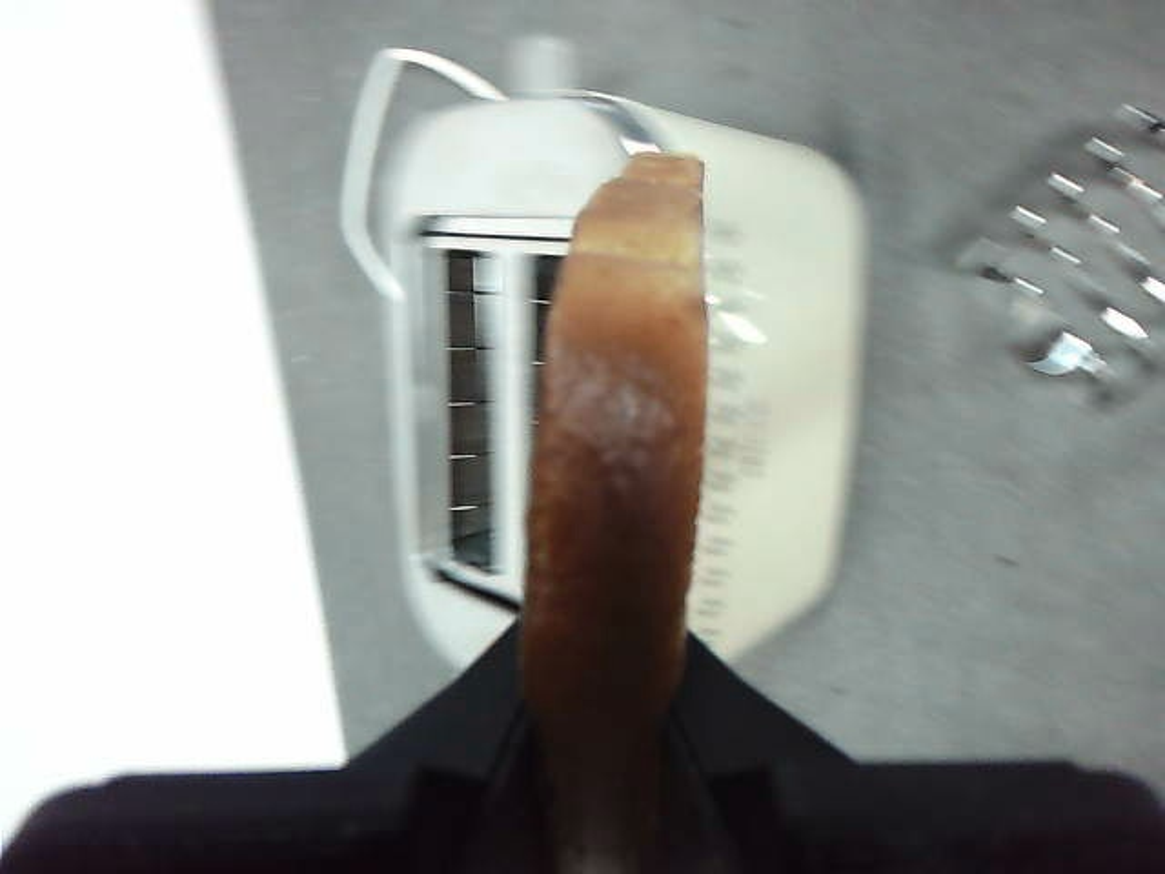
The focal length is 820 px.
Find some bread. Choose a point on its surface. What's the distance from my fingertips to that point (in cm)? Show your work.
Where the fingertips would meet: at (595, 605), depth ~ 13.3 cm
Bread: at (625, 372), depth ~ 7.7 cm
Ahead = object depth - fingertip depth = 7.7 - 13.3 = -5.6 cm
Right of the fingertips ~ 0.3 cm
Down from the fingertips ~ -3.3 cm
Straight-line distance = sqrt(ahead**2 + right**2 + down**2) = sqrt((-5.6)**2 + 0.3**2 + (-3.3)**2) = 6.5 cm
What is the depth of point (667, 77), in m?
0.469
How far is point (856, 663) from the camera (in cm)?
46.1
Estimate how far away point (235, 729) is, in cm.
74.9
